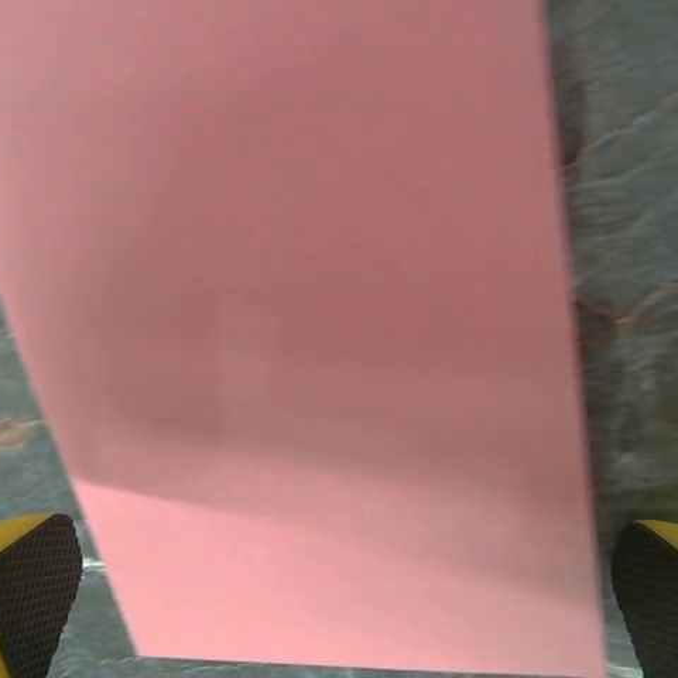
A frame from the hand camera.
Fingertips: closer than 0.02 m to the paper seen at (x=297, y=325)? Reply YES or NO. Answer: NO
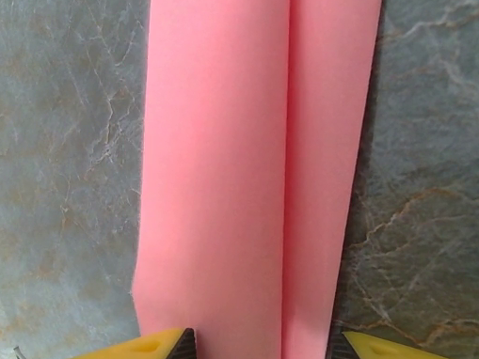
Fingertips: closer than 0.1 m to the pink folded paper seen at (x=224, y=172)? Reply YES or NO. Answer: YES
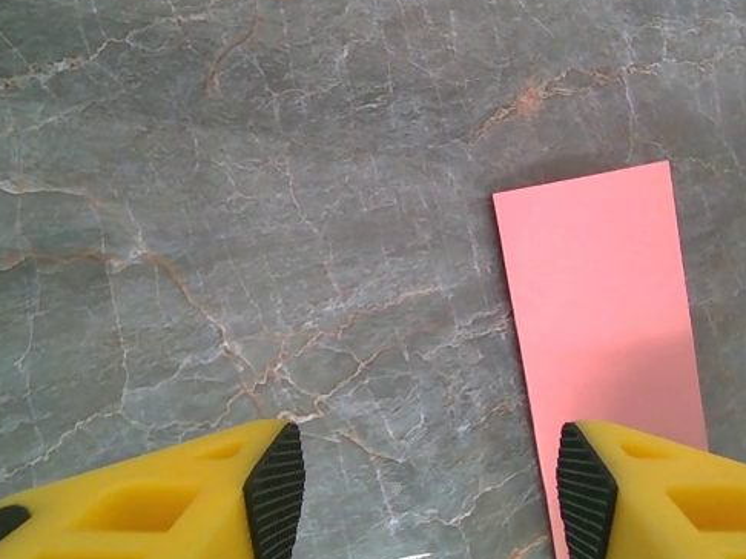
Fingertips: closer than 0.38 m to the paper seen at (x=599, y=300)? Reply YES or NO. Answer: YES
